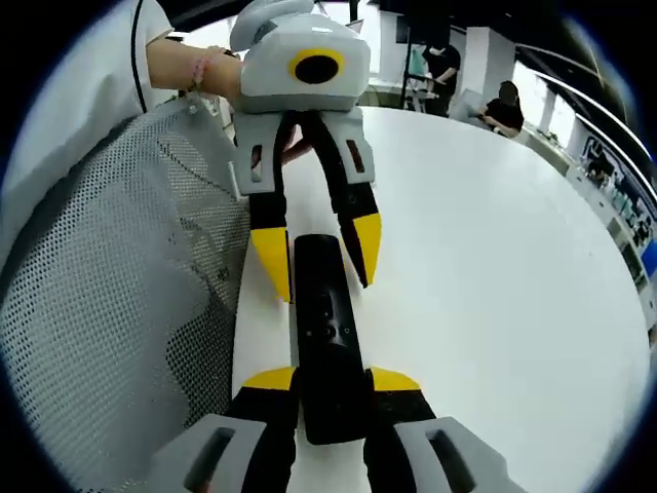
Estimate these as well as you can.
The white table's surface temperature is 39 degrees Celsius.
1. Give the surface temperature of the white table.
39 degrees Celsius
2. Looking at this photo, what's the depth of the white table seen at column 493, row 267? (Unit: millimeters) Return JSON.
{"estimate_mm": 172}
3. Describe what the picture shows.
Two grey and black grippers with yellow tips are at either end of a long black object over a white table, with a grey mesh container on the left and people in the background.
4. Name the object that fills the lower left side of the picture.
A grey mesh basket or bag
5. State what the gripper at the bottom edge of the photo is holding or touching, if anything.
It is holding one end of a long black object that looks like a remote control.
